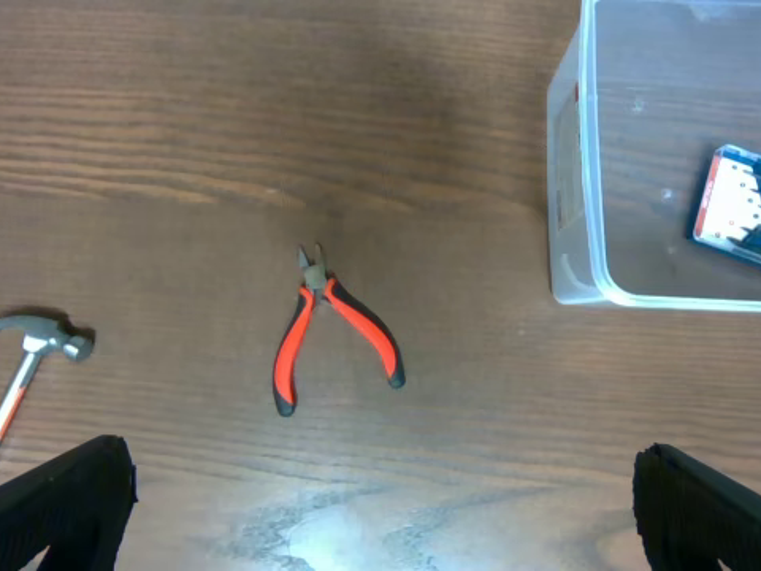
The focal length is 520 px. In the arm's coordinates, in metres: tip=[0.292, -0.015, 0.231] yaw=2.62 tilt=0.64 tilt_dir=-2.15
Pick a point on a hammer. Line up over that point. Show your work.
Hammer: pixel (45, 340)
Where the gripper would land: (366, 406)
Gap right in the picture: about -0.202 m
Gap up in the picture: about 0.038 m
Picture right, in the arm's axes = (cos(yaw), sin(yaw)) = (cos(2.62), sin(2.62)) = (-0.867, 0.498)
Picture up, in the arm's axes = (-sin(yaw), cos(yaw)) = (-0.498, -0.867)
Move = gap right * picture right + gap up * picture up = -0.202 * (-0.867, 0.498) + 0.038 * (-0.498, -0.867) = (0.156, -0.134) m
Goal = tip + move = (0.292, -0.015) + (0.156, -0.134) = (0.448, -0.149) m
Length of the move = sqrt(0.156^2 + (-0.134)^2) = 0.206 m
Lined up before moving (within 0.02 m)? 0.206 >= 0.02, so no
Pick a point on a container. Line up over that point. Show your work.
Container: pixel (690, 78)
Where the gripper would land: (366, 406)
Gap right in the picture: about 0.235 m
Gap up in the picture: about 0.235 m
Picture right, in the arm's axes = (cos(yaw), sin(yaw)) = (cos(2.62), sin(2.62)) = (-0.867, 0.498)
Picture up, in the arm's axes = (-sin(yaw), cos(yaw)) = (-0.498, -0.867)
Move = gap right * picture right + gap up * picture up = 0.235 * (-0.867, 0.498) + 0.235 * (-0.498, -0.867) = (-0.321, -0.087) m
Goal = tip + move = (0.292, -0.015) + (-0.321, -0.087) = (-0.029, -0.102) m
Length of the move = sqrt((-0.321)^2 + (-0.087)^2) = 0.333 m
Lined up before moving (within 0.02 m)? 0.333 >= 0.02, so no
